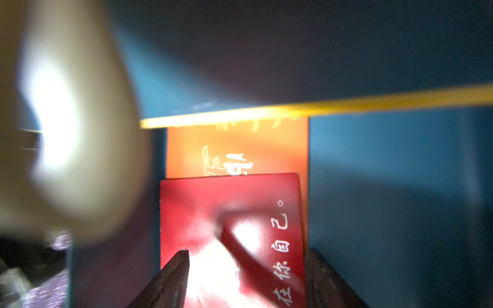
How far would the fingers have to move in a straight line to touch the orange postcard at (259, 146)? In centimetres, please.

The gap between the jaw tips and the orange postcard at (259, 146) is about 5.8 centimetres.

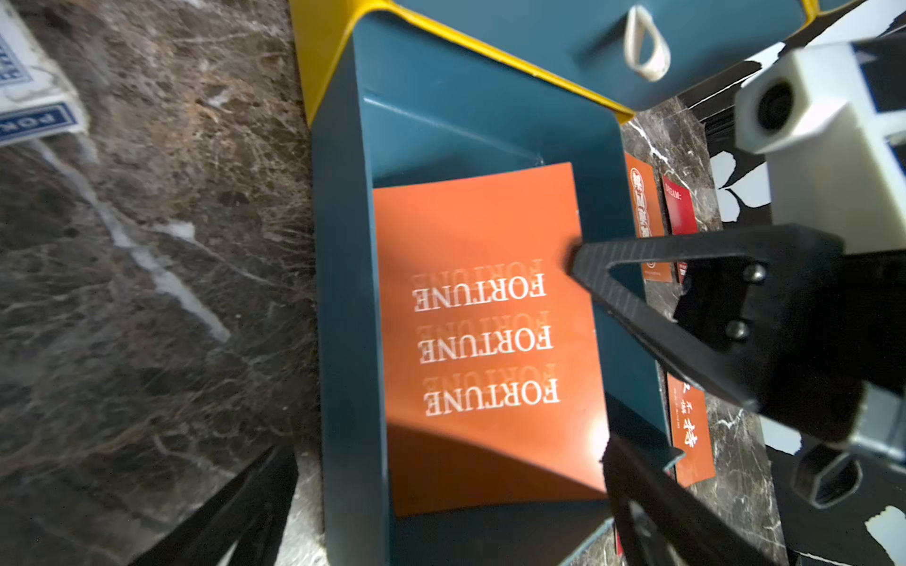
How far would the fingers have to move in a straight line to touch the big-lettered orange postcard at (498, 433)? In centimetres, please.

The gap between the jaw tips and the big-lettered orange postcard at (498, 433) is about 3.8 centimetres.

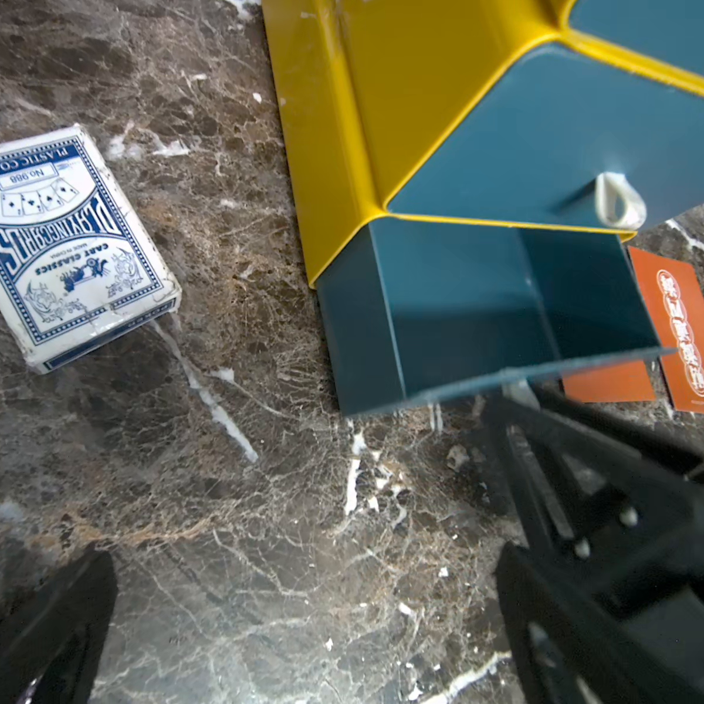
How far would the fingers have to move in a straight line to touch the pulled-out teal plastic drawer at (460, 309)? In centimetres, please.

The gap between the jaw tips and the pulled-out teal plastic drawer at (460, 309) is about 20.2 centimetres.

